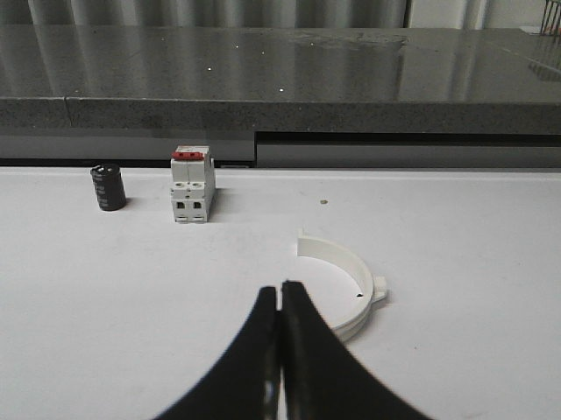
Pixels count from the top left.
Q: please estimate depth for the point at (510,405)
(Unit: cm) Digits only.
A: 28.2
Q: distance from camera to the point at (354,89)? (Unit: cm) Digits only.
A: 56.9
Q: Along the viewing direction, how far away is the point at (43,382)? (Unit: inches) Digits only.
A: 11.6
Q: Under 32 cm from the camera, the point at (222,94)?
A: Nope
